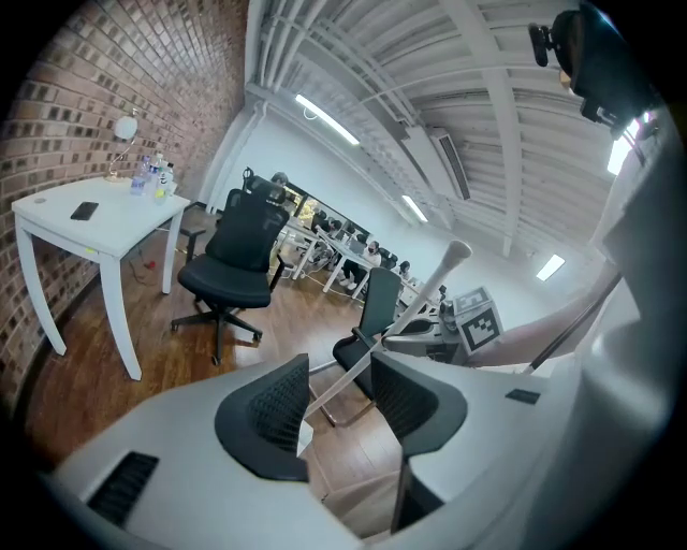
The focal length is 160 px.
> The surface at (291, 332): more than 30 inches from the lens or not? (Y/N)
Y.
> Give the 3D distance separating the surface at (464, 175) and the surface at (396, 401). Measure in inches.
About 121.6 inches.
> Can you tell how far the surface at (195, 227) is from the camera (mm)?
About 701 millimeters.
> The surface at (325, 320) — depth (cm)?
About 194.2 centimeters.
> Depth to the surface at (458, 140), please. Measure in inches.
About 62.4 inches.
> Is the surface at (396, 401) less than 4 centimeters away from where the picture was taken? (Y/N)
N.
